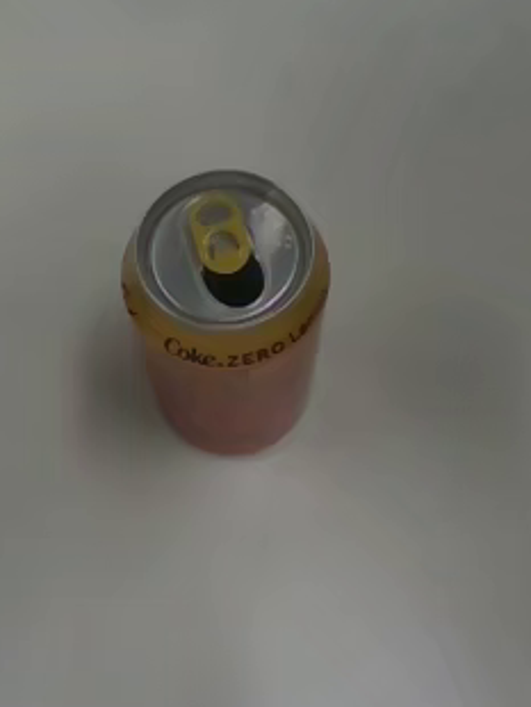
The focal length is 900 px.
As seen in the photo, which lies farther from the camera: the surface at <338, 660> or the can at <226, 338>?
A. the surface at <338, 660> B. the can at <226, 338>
A
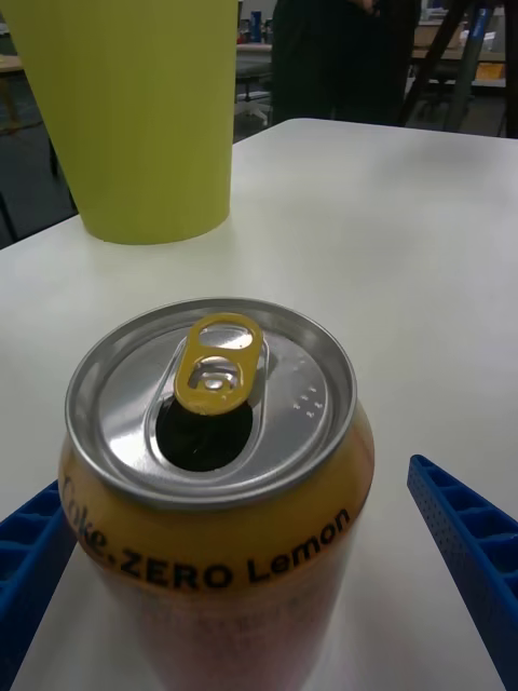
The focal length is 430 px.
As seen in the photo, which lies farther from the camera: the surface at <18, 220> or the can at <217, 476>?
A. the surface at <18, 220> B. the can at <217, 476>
A
